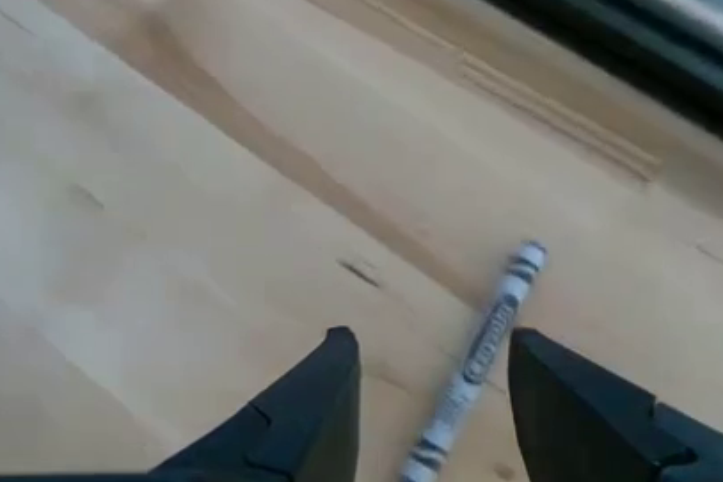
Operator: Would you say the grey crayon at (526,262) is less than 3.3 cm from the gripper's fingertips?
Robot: No.
